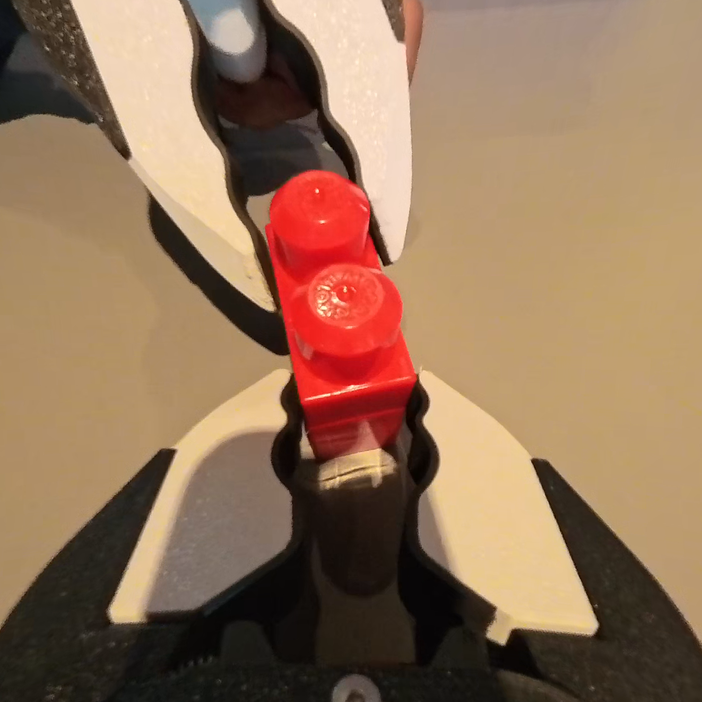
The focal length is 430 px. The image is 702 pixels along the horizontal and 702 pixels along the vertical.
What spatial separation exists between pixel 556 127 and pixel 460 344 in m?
0.15

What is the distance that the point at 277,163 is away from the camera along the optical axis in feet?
0.78

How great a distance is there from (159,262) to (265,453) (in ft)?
0.48

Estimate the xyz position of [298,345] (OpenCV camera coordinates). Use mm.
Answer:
(-13, 0, 110)

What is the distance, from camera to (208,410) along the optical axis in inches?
6.63

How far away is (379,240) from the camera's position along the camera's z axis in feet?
0.44

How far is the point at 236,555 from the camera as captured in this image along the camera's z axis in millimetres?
67

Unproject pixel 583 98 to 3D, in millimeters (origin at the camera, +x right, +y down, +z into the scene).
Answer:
(132, -138, 262)

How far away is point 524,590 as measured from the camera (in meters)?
0.06

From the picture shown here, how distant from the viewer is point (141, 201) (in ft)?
0.73

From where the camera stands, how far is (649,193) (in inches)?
8.91

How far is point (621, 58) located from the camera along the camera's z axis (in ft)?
0.92

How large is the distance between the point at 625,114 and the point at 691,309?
12.8 cm

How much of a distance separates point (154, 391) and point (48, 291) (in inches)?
2.92

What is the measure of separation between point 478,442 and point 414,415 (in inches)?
1.03

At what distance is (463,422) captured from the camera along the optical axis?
10.4cm

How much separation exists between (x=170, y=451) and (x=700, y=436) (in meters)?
0.19

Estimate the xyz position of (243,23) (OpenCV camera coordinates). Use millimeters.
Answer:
(-34, -102, 152)
